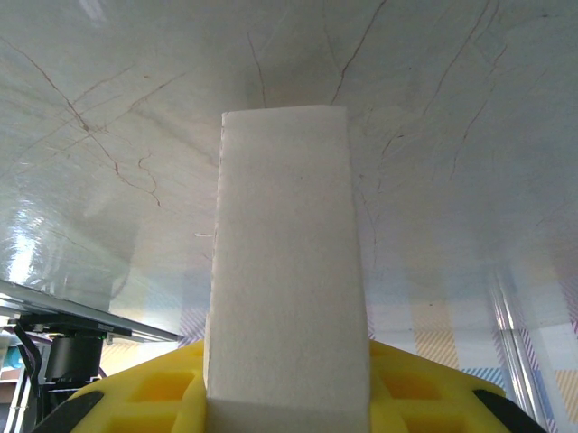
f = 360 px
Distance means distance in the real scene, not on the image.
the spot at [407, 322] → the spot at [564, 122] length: 20.3 inches.
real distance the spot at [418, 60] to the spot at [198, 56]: 1.9 inches.
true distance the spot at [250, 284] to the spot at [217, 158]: 2.3 inches.
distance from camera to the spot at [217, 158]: 4.5 inches.
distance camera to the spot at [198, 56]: 3.0 inches.
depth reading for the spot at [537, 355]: 27.7 inches.
